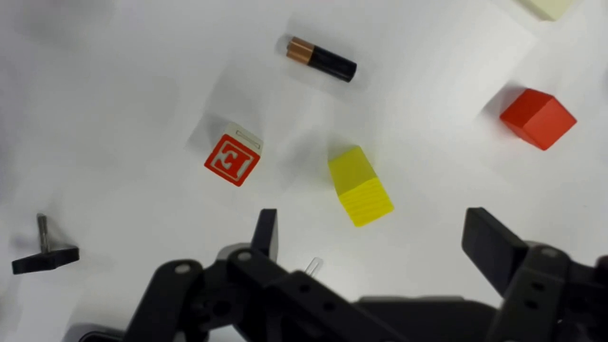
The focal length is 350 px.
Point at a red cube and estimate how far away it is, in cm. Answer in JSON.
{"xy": [539, 119], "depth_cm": 23.5}
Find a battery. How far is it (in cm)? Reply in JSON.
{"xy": [325, 59], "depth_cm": 22.6}
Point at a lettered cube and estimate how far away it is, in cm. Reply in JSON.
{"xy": [232, 159], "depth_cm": 23.2}
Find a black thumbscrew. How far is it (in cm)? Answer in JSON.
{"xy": [44, 256], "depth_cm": 26.3}
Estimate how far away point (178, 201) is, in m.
0.278
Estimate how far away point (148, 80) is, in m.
0.238
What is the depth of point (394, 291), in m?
0.332
